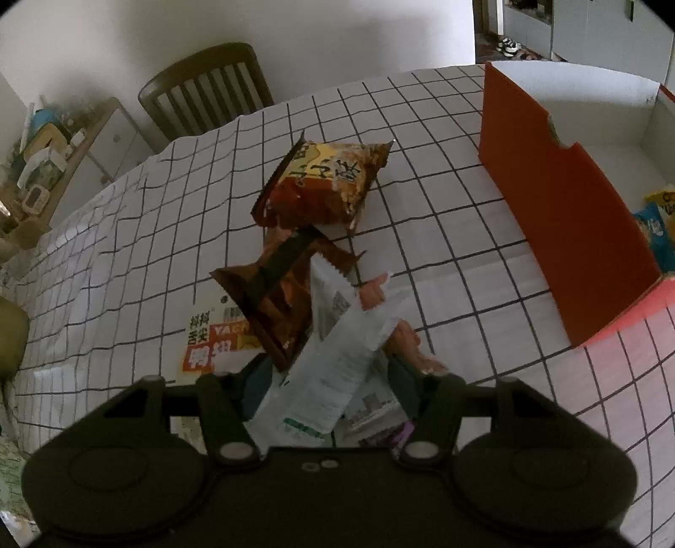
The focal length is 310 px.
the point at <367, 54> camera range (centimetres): 86
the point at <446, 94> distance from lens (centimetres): 34
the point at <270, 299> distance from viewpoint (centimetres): 21
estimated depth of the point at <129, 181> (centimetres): 43
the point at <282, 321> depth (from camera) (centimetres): 21
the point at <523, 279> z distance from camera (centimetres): 21
